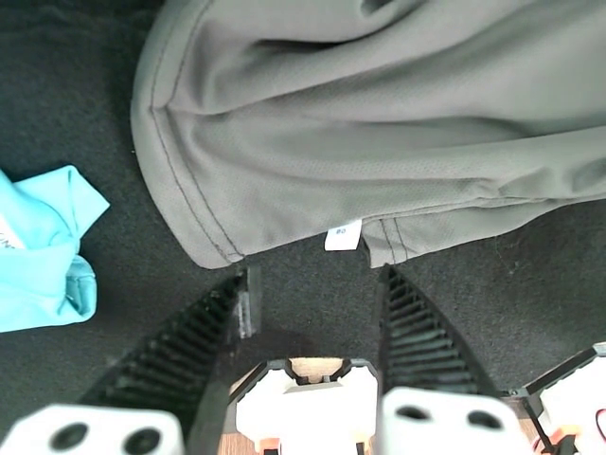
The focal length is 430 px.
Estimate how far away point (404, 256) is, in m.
0.201
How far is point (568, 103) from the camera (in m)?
0.150
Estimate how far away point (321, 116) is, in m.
0.156
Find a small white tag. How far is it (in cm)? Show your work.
Location: (341, 236)
Edges: (327, 235), (359, 235)
Apparent size = 359 − 327 = 32 px
True size ≈ 1.4 cm
Depth = focal length × true size / apparent size = 430 × 1.4 / 32 = 18.8 cm
